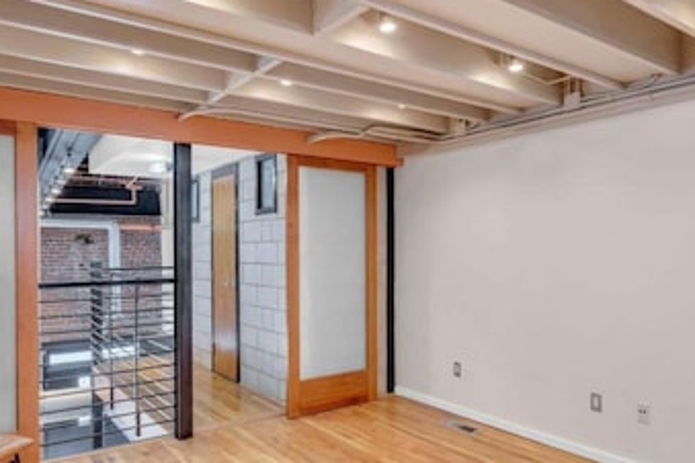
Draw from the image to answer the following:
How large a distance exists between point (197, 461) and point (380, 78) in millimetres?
2619

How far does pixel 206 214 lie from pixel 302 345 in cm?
245

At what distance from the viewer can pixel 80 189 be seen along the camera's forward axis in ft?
26.6

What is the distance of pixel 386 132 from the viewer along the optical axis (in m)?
4.34

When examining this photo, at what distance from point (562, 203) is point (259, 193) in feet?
8.79

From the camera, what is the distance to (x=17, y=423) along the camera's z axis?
330 cm

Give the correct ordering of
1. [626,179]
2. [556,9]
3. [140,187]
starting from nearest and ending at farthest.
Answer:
[556,9], [626,179], [140,187]

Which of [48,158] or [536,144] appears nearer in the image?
[536,144]

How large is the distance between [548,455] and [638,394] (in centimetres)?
73

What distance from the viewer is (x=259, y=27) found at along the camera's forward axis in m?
2.36

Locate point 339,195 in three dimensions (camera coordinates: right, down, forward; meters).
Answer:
(-0.06, -0.31, 4.88)

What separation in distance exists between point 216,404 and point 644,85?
4.05 m

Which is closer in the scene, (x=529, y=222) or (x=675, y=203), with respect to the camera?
(x=675, y=203)

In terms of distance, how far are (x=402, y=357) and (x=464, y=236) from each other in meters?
1.36

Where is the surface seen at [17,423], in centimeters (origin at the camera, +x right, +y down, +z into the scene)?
(-194, 114, 330)

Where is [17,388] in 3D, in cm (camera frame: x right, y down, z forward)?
(-194, 93, 329)

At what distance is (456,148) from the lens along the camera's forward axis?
4539 millimetres

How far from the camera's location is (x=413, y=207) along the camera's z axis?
495cm

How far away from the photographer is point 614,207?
3.38 m

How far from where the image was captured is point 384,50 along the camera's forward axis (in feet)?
8.53

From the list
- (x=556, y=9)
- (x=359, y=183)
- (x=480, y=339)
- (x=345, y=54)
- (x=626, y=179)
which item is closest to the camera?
(x=556, y=9)

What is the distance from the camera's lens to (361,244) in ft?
16.5

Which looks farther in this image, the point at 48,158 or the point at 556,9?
the point at 48,158
